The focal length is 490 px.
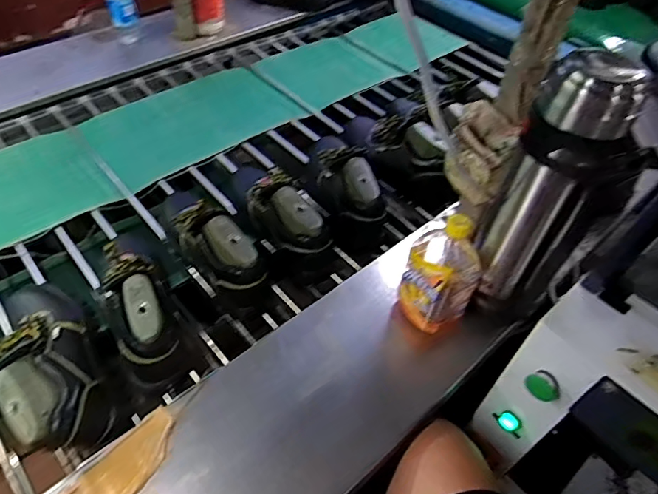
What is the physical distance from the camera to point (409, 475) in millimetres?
641

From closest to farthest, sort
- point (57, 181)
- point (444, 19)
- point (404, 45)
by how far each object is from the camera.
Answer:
point (57, 181) → point (404, 45) → point (444, 19)

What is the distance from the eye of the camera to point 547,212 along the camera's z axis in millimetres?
629

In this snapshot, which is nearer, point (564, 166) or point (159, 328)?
point (564, 166)

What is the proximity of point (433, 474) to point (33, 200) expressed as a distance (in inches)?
33.31

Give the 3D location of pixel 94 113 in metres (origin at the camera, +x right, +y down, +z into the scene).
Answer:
(-0.547, -0.311, 1.132)

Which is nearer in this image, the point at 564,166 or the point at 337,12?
the point at 564,166

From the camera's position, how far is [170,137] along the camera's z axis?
1078mm

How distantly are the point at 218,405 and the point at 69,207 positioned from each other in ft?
1.720

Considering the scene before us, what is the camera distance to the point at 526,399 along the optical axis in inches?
27.74

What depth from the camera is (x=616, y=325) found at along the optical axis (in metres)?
0.648

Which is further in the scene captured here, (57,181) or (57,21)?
(57,21)

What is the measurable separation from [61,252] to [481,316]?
0.732m

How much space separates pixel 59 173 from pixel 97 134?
0.137m

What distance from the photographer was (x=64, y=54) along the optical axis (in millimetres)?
1238

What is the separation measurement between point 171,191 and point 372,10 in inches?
39.87

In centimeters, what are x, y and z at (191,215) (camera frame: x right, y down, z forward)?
(-21.9, -5.0, 77.5)

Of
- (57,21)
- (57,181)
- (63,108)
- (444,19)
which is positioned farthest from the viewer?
(57,21)

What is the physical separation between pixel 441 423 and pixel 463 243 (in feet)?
0.837

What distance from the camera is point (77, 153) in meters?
1.012

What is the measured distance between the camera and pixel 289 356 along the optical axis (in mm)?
703

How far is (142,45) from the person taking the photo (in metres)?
1.281

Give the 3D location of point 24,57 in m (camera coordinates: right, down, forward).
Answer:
(-0.763, -0.474, 1.209)
